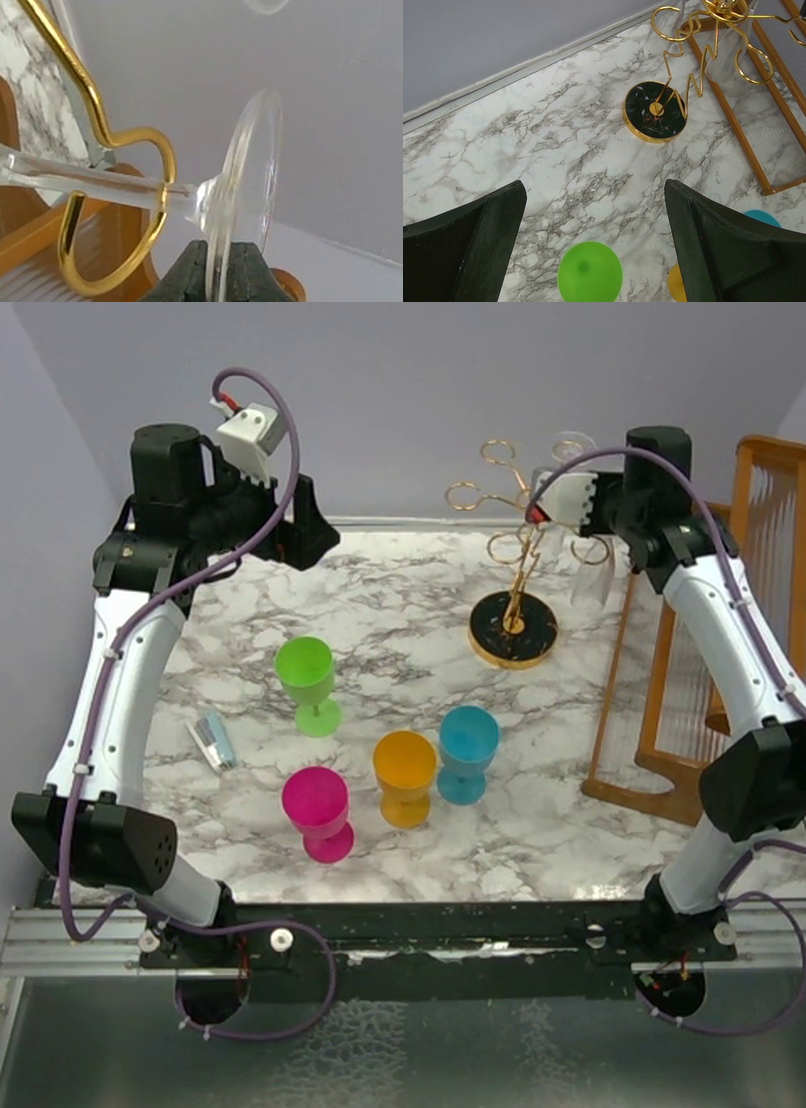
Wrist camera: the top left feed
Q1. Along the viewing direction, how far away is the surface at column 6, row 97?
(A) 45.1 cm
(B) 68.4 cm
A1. A

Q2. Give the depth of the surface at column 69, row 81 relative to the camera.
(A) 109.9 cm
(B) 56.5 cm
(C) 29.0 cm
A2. B

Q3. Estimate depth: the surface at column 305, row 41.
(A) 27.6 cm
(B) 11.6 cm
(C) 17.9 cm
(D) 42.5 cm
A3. D

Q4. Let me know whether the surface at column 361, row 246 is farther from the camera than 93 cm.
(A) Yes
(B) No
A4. B

